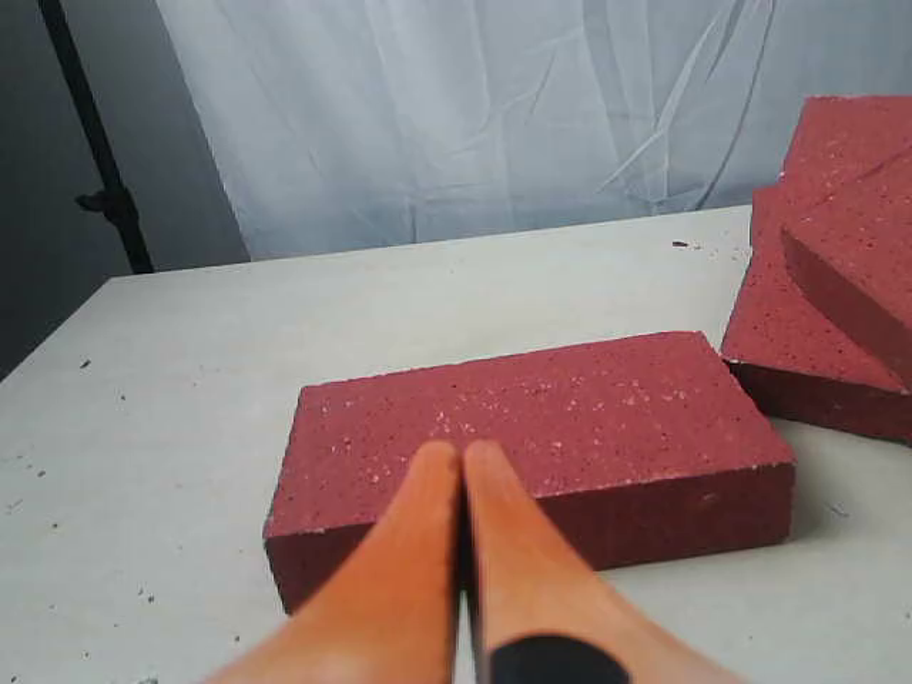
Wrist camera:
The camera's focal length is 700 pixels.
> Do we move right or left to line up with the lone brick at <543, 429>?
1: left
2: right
2
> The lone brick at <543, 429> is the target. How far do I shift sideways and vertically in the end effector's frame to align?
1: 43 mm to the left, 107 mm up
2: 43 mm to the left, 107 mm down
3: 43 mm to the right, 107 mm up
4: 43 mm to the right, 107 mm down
4
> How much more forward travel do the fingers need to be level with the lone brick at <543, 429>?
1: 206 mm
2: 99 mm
1
